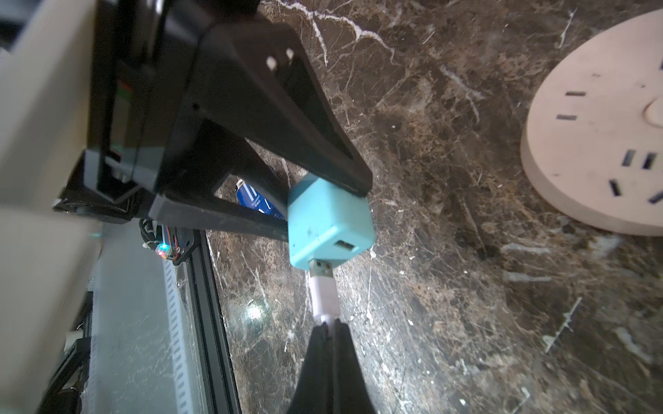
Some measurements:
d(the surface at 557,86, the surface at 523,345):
5.6 inches
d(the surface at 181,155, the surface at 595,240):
8.6 inches
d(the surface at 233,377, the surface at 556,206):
13.5 inches
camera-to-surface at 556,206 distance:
5.5 inches
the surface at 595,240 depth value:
5.2 inches
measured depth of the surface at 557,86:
5.1 inches
